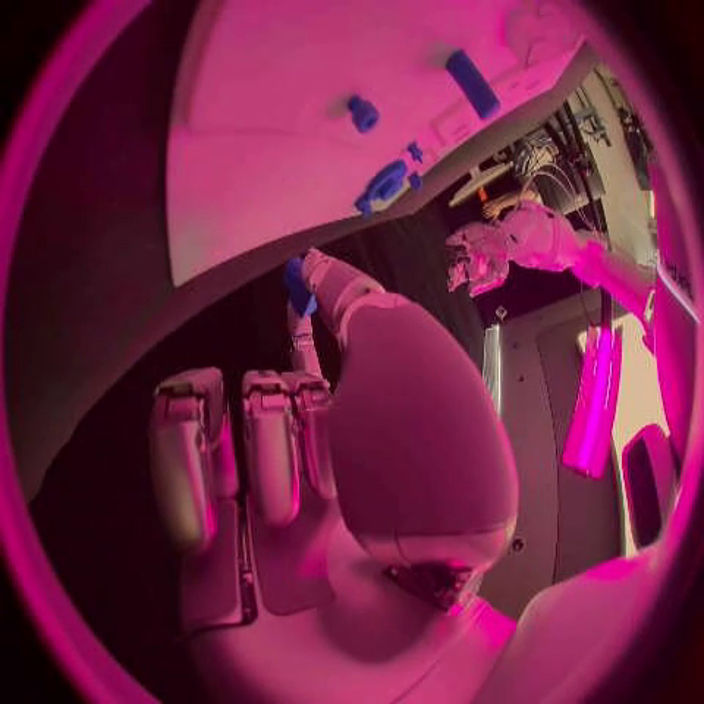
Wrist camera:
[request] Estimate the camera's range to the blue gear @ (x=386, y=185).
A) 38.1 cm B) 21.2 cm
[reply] B
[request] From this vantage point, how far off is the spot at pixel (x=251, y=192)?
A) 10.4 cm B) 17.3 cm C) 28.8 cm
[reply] A
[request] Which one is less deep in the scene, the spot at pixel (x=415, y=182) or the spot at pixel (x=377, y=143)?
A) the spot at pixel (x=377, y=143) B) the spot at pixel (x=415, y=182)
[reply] A
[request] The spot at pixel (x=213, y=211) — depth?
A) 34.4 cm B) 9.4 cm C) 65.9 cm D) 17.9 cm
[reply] B
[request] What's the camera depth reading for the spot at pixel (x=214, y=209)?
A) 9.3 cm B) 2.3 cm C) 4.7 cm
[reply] A
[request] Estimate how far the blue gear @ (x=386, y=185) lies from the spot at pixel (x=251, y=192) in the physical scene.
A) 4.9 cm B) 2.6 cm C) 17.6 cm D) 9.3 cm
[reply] C
